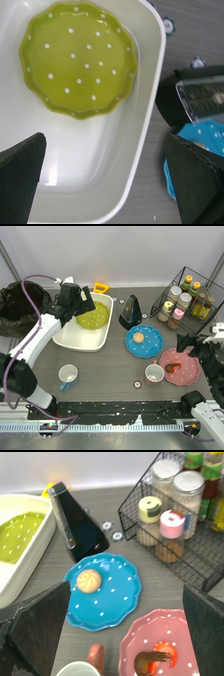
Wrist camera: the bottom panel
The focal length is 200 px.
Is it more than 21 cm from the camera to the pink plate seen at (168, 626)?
yes
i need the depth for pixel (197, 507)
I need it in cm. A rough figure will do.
Estimated at 40 cm.
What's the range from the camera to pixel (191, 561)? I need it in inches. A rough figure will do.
That's 19 in.
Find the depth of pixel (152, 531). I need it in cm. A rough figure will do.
It's 44 cm away.
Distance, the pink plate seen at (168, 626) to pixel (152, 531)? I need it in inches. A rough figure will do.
Approximately 8 in.
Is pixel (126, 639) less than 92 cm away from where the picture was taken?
yes
